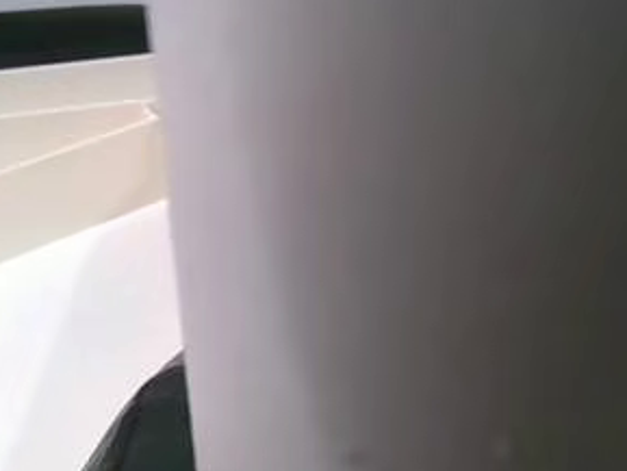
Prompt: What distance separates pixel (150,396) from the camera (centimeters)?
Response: It's 7.5 cm away.

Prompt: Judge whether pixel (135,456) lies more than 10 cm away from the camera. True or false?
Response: false

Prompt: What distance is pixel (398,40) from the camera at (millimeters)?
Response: 48 mm.

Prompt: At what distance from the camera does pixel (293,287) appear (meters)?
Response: 0.056 m, roughly.

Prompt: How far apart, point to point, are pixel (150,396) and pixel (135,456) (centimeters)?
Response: Close to 0.8 cm.

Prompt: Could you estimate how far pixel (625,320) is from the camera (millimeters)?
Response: Around 49 mm.

